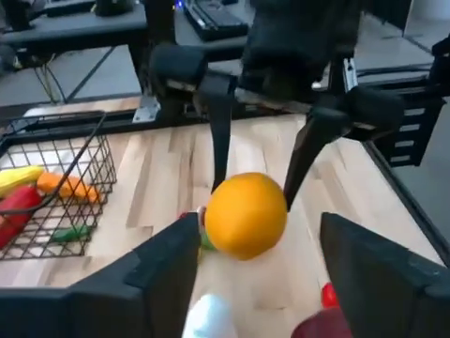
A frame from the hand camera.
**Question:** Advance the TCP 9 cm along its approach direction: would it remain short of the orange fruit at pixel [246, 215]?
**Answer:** no

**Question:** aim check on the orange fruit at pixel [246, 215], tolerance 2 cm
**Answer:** no

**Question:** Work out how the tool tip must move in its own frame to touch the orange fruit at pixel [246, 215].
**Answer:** left by 0.3 cm, then down by 3.0 cm, then forward by 6.4 cm

